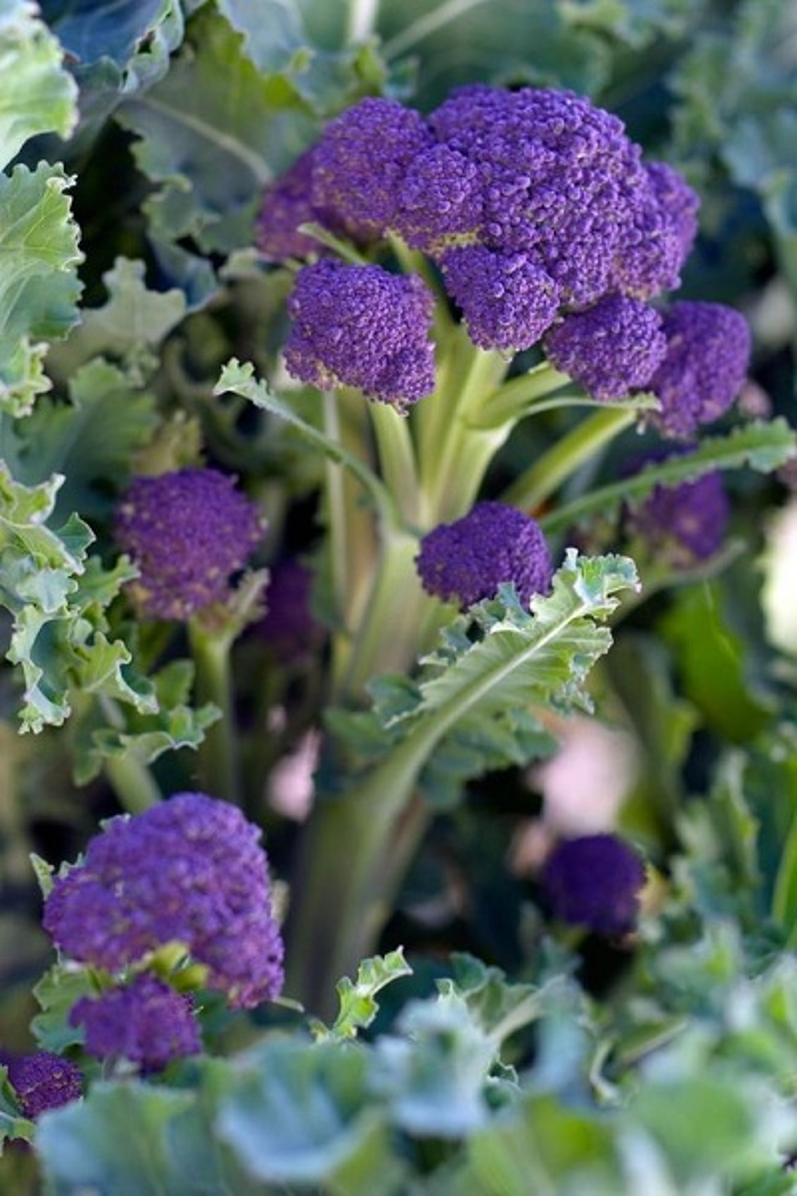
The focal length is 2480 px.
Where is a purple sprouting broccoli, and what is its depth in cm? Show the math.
Position in the image: (495, 204)
Edges: (275, 184), (694, 228)
Size in pixels = sqrt((694 - 275)**2 + (228 - 184)**2) = 421 px
Physical size ~ 9.0 cm
Distance from the camera = focal length * physical size / size in pixels = 2480 * 9.0 / 421 = 53.0 cm
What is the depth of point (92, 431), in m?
0.58
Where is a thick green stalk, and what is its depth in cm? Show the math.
Position in the image: (222, 696)
Edges: (206, 626), (226, 800)
Size in pixels = sqrt((226 - 206)**2 + (800 - 626)**2) = 175 px
Physical size ~ 4.3 cm
Distance from the camera = focal length * physical size / size in pixels = 2480 * 4.3 / 175 = 60.9 cm
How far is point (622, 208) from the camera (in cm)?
53.7
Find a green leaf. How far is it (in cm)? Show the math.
Position in the image: (305, 429)
Edges: (224, 367), (393, 511)
Size in pixels = sqrt((393 - 224)**2 + (511 - 367)**2) = 222 px
Physical size ~ 4.6 cm
Distance from the camera = focal length * physical size / size in pixels = 2480 * 4.6 / 222 = 51.4 cm
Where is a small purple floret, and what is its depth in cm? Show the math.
Position in the image: (174, 897)
Edges: (58, 878), (273, 919)
Size in pixels = sqrt((273 - 58)**2 + (919 - 878)**2) = 219 px
Physical size ~ 4.2 cm
Distance from the camera = focal length * physical size / size in pixels = 2480 * 4.2 / 219 = 47.6 cm
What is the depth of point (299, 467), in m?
0.64
